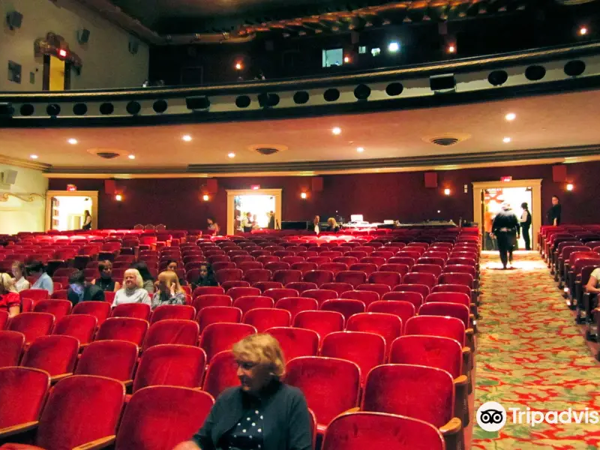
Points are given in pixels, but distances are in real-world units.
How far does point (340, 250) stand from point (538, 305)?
140 inches

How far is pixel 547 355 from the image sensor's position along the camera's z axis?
4497mm

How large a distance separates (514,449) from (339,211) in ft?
44.8

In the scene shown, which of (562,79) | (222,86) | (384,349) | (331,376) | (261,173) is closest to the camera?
(331,376)

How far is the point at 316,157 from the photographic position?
1499 centimetres

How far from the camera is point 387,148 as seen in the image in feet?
43.1

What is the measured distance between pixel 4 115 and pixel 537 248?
535 inches

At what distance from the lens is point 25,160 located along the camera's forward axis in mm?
15808

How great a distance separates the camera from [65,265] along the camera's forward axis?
28.8ft

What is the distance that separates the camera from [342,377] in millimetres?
2708

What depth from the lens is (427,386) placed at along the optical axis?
2.54 meters

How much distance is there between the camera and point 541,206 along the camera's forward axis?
14143 mm

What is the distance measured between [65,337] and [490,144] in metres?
11.6

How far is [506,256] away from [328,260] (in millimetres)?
3840

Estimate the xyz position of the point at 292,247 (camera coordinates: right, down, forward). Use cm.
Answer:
(-15, 43, 963)

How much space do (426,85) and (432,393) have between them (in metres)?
7.47

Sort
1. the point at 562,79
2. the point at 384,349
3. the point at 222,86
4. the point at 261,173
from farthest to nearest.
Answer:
the point at 261,173, the point at 222,86, the point at 562,79, the point at 384,349

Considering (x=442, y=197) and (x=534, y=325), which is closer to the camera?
(x=534, y=325)

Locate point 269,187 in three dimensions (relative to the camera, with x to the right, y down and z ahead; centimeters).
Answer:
(-105, -132, 1714)

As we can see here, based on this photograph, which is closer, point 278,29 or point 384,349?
point 384,349

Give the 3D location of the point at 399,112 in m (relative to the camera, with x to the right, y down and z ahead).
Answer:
(1.87, -2.13, 9.25)

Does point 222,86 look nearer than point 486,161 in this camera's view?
Yes

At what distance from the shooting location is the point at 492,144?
12620 mm
